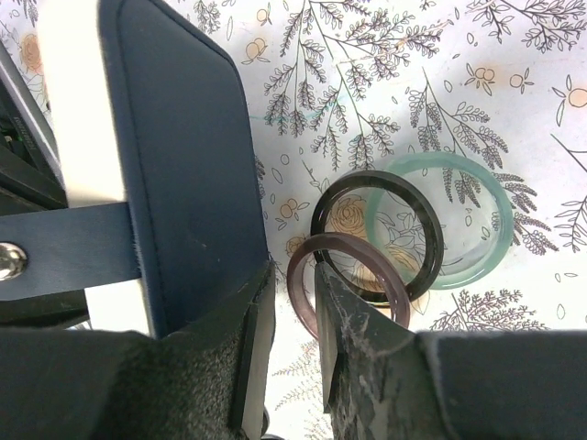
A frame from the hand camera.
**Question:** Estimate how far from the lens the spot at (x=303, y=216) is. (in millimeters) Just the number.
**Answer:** 224

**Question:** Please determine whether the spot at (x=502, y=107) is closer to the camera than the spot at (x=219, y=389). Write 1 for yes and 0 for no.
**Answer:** 0

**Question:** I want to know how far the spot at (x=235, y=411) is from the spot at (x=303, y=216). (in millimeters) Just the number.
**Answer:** 165

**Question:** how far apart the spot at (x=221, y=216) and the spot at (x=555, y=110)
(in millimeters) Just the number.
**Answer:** 162

